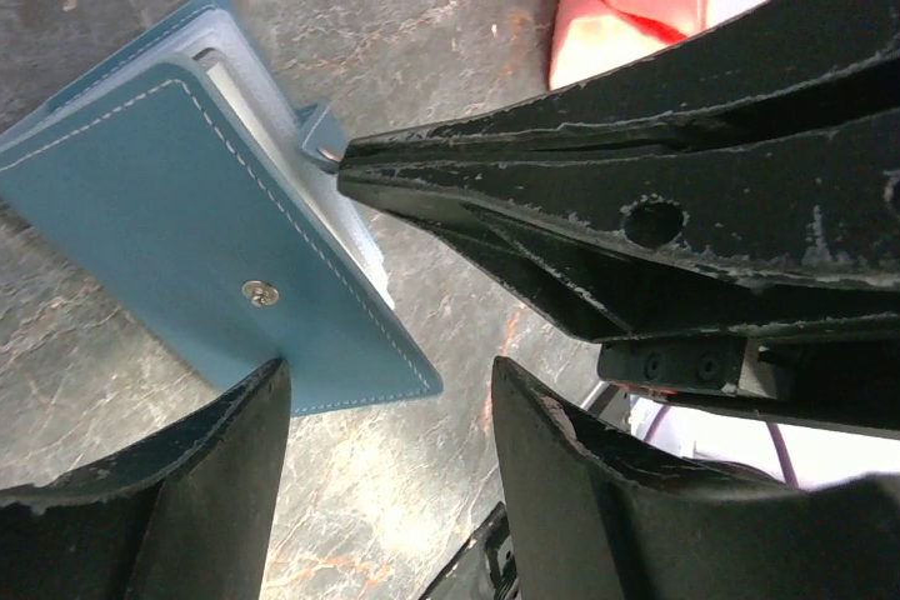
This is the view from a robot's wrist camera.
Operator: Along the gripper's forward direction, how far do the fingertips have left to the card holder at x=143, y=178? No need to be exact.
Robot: 1 cm
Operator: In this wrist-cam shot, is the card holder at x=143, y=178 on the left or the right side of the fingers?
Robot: Left
